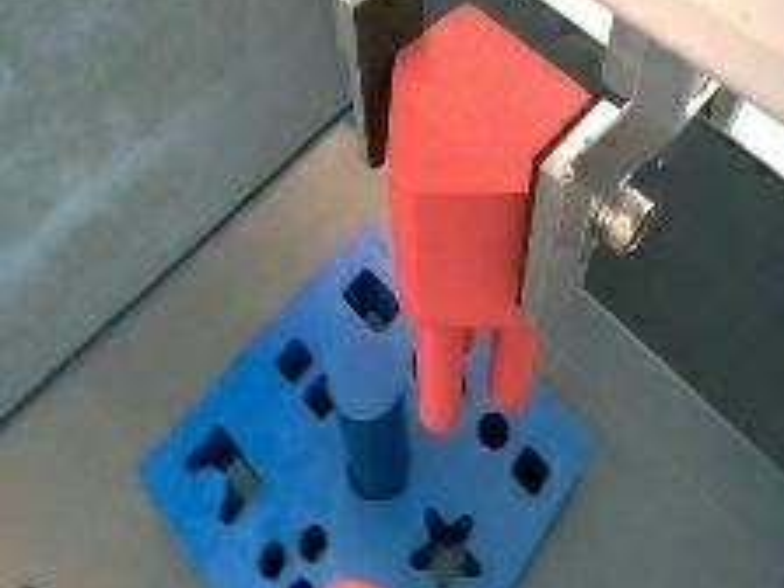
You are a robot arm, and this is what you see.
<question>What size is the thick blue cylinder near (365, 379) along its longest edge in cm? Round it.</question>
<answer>Estimated 10 centimetres.</answer>
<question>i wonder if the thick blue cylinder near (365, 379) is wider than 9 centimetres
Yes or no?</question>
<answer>no</answer>
